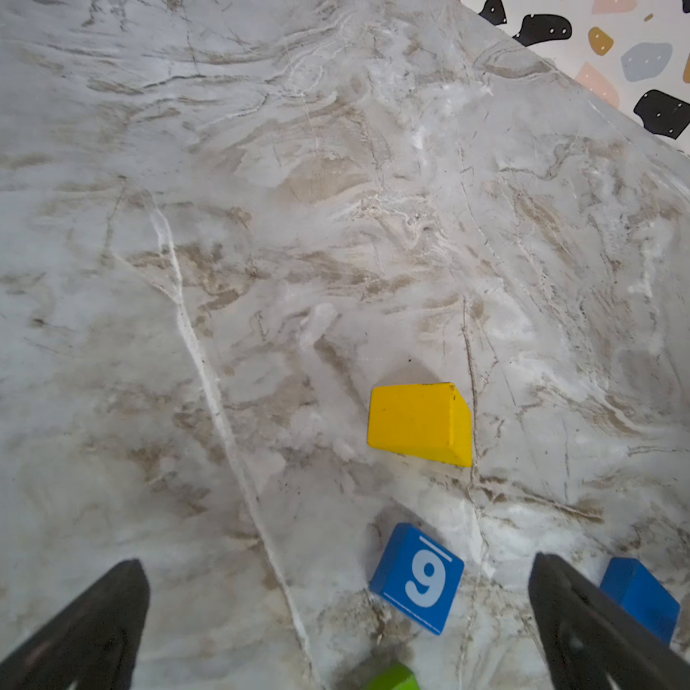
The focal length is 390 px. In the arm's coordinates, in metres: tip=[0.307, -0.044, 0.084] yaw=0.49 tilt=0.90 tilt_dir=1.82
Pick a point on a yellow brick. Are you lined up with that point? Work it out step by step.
Yellow brick: pixel (417, 424)
Where the gripper would land if lowered straight down: (283, 567)
Offset right in the picture ≈ 0.056 m
Offset up in the picture ≈ 0.056 m
Picture right, in the arm's axes = (cos(yaw), sin(yaw)) = (cos(0.49), sin(0.49)) = (0.882, 0.471)
Picture up, in the arm's axes = (-sin(yaw), cos(yaw)) = (-0.471, 0.882)
Move = offset right × picture right + offset up × picture up = 0.056 × (0.882, 0.471) + 0.056 × (-0.471, 0.882) = (0.023, 0.076) m
Target = tip + move = (0.307, -0.044) + (0.023, 0.076) = (0.330, 0.032) m
Distance to move = √(0.023² + 0.076²) = 0.079 m
Lined up (within 0.02 m)? 0.079 ≥ 0.02, so no
